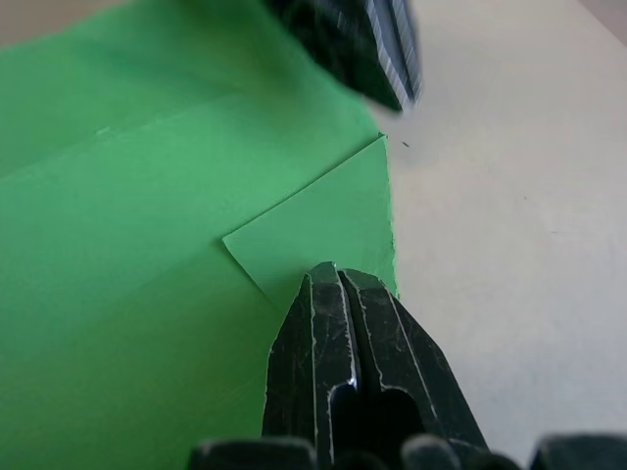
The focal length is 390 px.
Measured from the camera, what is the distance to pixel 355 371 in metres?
0.060

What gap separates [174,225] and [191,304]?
2.3 centimetres

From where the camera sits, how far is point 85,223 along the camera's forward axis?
3.98 inches

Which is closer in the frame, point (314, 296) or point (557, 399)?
point (314, 296)

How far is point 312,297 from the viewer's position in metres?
0.072

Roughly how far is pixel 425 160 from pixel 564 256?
0.180 feet

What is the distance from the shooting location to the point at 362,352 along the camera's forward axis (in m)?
0.065

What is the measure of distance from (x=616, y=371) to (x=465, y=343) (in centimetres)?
4.5

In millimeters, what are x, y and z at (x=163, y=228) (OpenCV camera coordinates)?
(-41, -1, 105)

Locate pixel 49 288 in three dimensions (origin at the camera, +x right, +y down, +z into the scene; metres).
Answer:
(-0.065, 0.014, 0.093)

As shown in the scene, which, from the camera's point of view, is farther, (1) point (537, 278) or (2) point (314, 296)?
(1) point (537, 278)

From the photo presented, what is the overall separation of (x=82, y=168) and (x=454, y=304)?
112 mm

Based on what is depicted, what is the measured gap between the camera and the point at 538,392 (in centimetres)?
10.1

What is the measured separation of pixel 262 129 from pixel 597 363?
121mm

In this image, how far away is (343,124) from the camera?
0.131 metres

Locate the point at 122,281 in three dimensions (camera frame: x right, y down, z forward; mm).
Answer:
(-49, 13, 97)

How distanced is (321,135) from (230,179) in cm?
3.5

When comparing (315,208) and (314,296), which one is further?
(315,208)

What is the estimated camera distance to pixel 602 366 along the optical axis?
0.107 metres

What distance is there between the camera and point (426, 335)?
0.068 meters

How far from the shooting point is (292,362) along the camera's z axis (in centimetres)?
6.2
